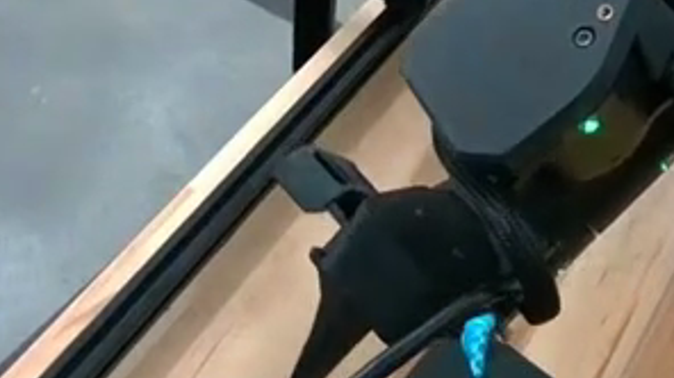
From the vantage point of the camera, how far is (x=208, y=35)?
5.658ft

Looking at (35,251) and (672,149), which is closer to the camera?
(672,149)

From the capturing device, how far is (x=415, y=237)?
9.40 inches

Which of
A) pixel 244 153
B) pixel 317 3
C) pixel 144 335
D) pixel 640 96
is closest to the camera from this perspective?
pixel 640 96

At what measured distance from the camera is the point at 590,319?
43.2cm

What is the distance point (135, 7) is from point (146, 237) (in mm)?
1428

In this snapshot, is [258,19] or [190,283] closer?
[190,283]

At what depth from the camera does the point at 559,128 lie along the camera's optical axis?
21.4cm

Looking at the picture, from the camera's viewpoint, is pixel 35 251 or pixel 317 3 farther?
pixel 35 251

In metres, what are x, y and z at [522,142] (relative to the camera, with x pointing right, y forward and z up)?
(0.054, 0.213, 0.013)

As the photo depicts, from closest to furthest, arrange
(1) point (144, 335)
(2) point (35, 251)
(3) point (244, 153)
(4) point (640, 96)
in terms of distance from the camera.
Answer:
(4) point (640, 96), (1) point (144, 335), (3) point (244, 153), (2) point (35, 251)

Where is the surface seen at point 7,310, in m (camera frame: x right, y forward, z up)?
(-0.575, 1.347, -0.218)

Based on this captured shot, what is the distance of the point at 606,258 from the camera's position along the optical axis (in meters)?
0.458

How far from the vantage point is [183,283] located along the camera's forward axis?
43.8 cm

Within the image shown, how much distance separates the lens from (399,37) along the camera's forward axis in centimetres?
55.1

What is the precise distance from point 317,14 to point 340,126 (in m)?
0.114

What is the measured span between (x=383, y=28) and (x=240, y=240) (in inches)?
7.71

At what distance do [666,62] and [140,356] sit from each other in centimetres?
31.0

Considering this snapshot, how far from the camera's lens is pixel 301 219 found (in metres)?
0.465

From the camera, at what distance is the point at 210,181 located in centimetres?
47.3

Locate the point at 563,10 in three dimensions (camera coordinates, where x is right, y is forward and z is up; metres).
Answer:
(0.068, 0.218, 0.053)

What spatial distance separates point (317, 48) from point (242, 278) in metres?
0.220

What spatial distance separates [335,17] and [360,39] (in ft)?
0.134
